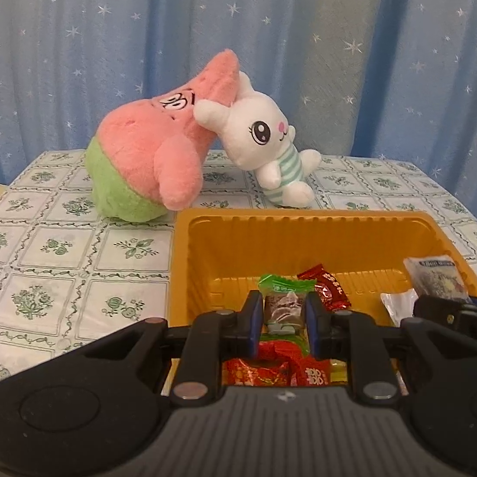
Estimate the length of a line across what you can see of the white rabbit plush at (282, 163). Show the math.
Actual span: about 16.0 cm
Opposite edges: (230, 105), (314, 199)
Span in pixels = sqrt((314 - 230)^2 + (199 - 105)^2) = 126 px
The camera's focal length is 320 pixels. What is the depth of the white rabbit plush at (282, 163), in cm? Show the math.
Depth = focal length * actual span / span in pixels = 320 * 16.0 / 126 = 40.6 cm
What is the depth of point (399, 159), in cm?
73.2
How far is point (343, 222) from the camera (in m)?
0.32
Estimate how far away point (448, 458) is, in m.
0.04
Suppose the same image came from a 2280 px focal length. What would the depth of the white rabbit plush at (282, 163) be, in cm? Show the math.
Depth = focal length * actual span / span in pixels = 2280 * 16.0 / 126 = 289.5 cm
